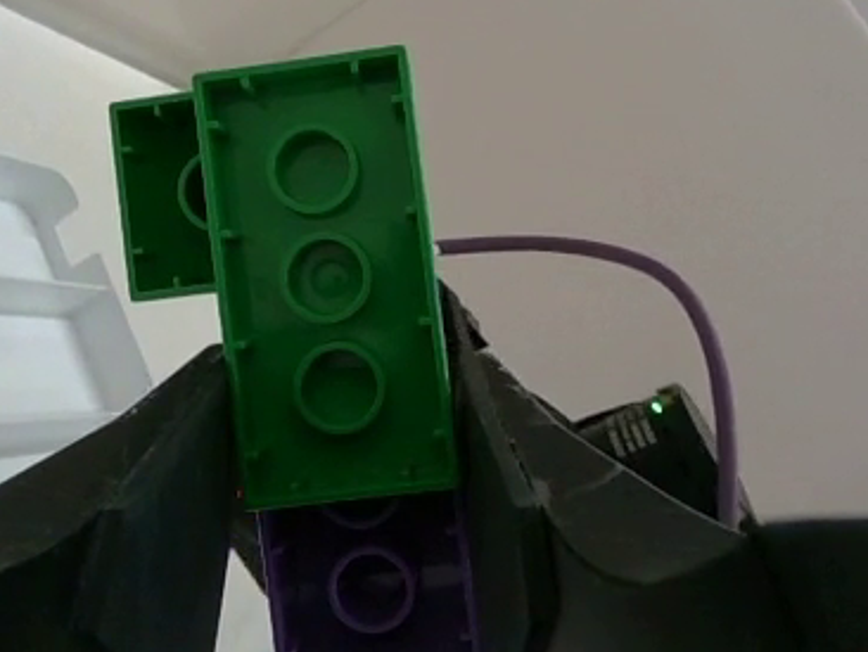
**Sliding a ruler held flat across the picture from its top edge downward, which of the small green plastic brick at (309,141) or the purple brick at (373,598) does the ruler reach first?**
the small green plastic brick

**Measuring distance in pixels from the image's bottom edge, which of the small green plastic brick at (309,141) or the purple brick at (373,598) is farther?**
the small green plastic brick

